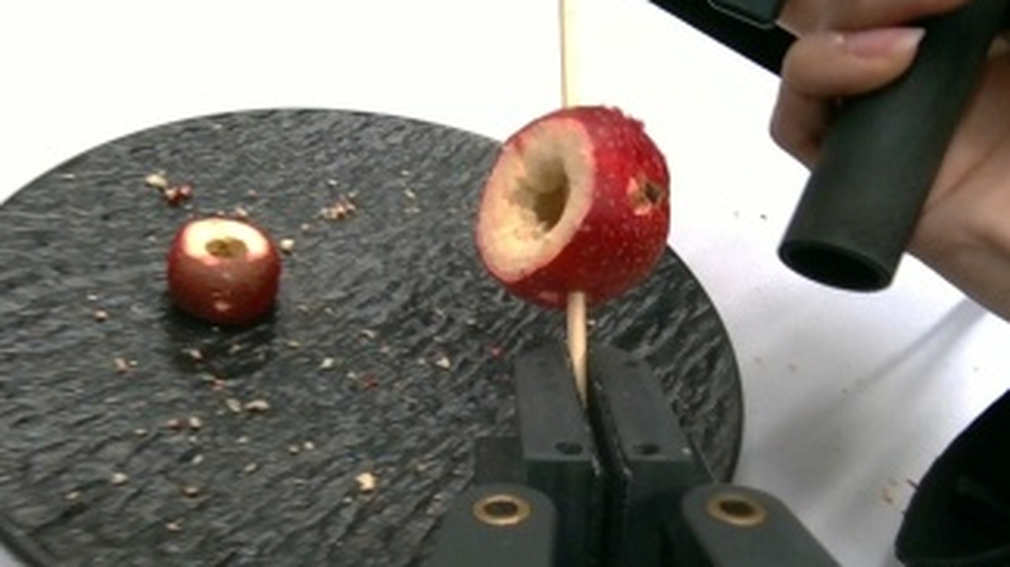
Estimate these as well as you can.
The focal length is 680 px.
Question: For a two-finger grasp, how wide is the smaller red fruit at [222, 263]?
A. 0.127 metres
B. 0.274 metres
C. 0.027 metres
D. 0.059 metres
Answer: C

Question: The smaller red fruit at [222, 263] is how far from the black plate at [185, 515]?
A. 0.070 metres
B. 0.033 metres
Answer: A

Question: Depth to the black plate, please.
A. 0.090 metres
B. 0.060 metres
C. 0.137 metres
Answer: C

